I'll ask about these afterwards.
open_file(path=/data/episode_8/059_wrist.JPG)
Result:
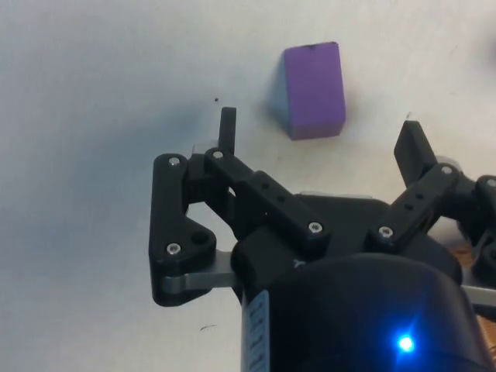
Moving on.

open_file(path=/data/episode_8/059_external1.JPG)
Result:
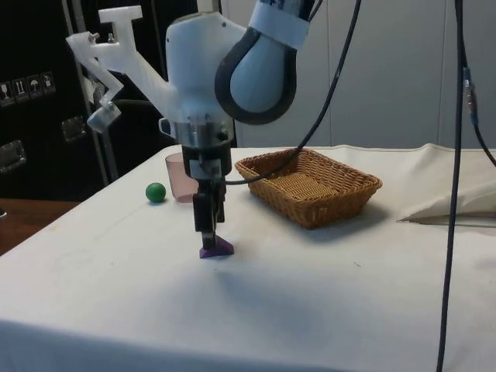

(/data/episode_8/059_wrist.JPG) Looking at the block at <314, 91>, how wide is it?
approximately 1 in

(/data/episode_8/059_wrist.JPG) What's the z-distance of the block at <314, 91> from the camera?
approximately 10 in

